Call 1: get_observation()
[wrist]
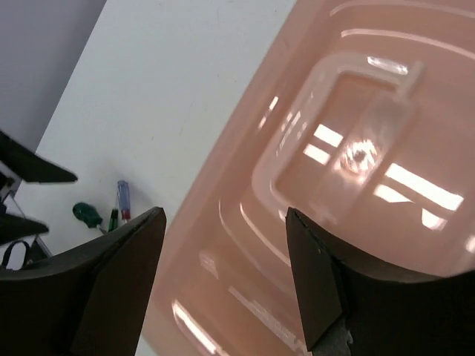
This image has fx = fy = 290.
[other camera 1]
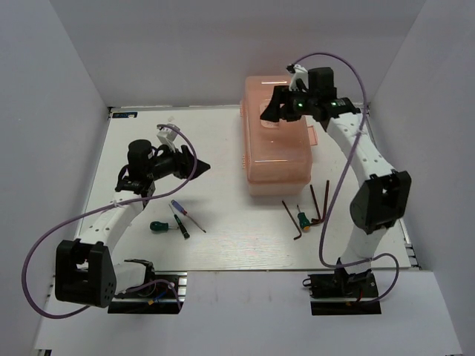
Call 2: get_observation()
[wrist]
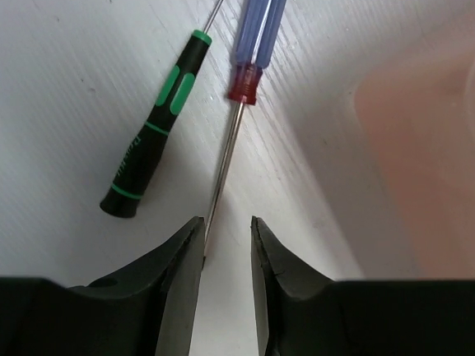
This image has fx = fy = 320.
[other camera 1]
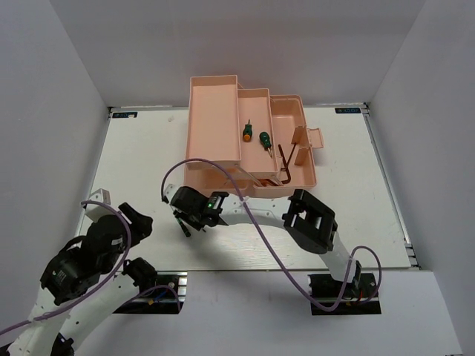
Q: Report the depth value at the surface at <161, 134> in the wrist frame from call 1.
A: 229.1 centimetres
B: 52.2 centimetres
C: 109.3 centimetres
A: B
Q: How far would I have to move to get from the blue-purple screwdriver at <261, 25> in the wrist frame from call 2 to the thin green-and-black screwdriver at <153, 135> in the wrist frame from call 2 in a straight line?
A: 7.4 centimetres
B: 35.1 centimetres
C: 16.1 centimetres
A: A
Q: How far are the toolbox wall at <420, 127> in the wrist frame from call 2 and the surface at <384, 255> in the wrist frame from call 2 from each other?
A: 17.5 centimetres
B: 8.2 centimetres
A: B
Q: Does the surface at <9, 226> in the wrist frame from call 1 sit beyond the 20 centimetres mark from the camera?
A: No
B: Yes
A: B
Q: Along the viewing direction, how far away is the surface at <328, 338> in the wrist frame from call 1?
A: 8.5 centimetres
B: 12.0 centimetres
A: A
